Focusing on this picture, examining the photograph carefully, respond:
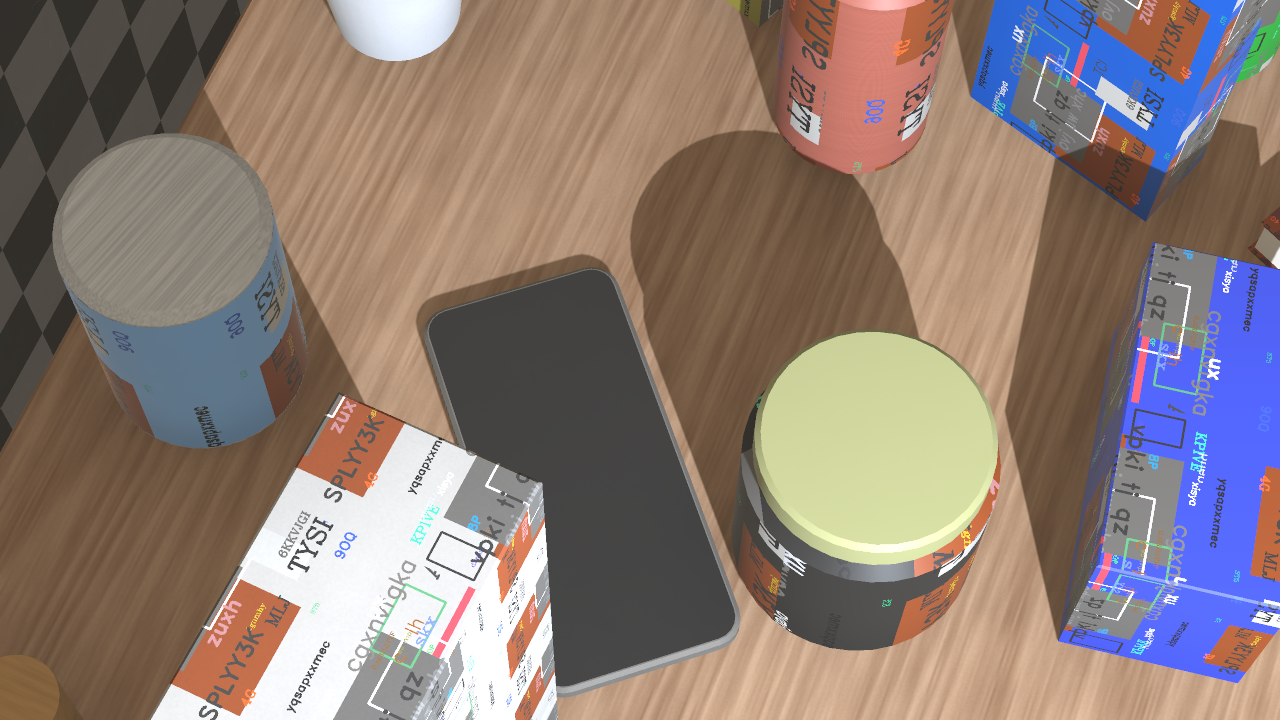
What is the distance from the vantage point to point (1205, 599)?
80.1 cm

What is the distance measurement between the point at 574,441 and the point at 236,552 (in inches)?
5.09

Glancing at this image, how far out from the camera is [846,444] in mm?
796

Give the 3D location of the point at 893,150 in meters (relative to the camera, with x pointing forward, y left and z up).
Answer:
(0.934, -0.098, 0.081)

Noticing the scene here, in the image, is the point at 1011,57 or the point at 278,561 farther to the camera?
the point at 1011,57

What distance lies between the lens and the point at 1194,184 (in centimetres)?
95.0

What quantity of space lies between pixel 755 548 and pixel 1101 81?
22.1cm

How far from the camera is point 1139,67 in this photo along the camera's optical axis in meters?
0.870

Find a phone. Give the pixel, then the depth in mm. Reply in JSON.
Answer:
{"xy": [598, 467], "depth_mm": 887}

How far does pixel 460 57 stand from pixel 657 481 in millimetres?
203

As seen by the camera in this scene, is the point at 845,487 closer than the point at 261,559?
No

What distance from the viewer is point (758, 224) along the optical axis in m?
0.940

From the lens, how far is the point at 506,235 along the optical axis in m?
0.937

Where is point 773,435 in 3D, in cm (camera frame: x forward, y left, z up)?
(79.7, -4.4, -2.5)

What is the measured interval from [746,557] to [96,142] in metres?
0.849

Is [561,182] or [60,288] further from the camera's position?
[60,288]

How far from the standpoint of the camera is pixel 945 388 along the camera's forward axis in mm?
805

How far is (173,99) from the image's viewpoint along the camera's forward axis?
1676 mm
